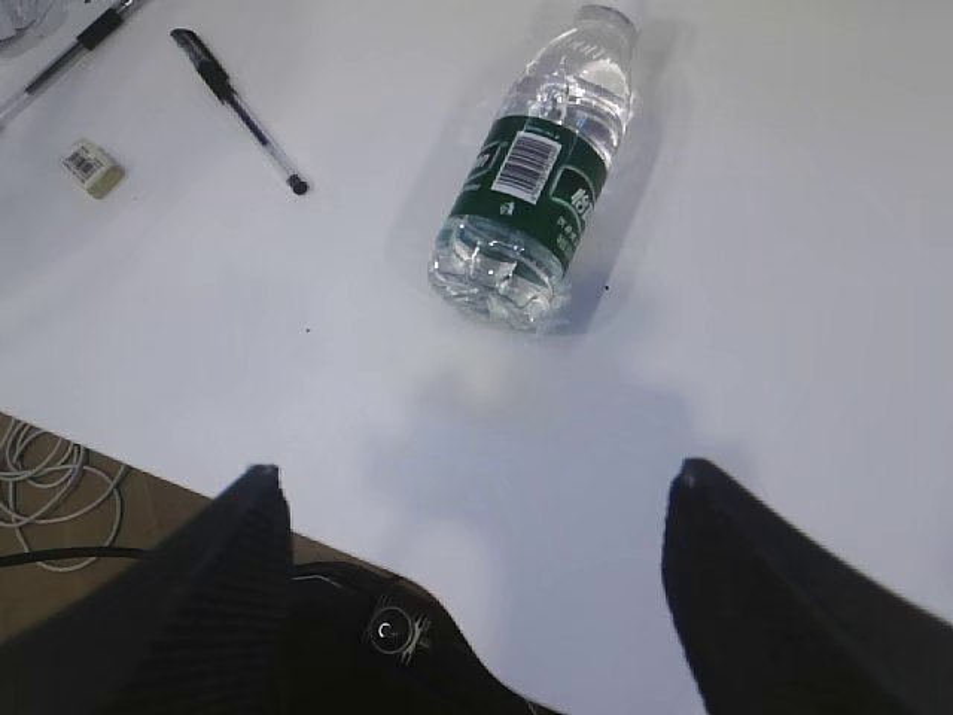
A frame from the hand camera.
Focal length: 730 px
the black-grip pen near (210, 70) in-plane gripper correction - 15.0 centimetres left, 3.2 centimetres up
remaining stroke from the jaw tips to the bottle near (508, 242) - 19.9 centimetres
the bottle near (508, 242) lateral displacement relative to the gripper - 1.9 centimetres right
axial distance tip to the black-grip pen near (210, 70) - 37.0 centimetres
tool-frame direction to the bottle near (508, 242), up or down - down
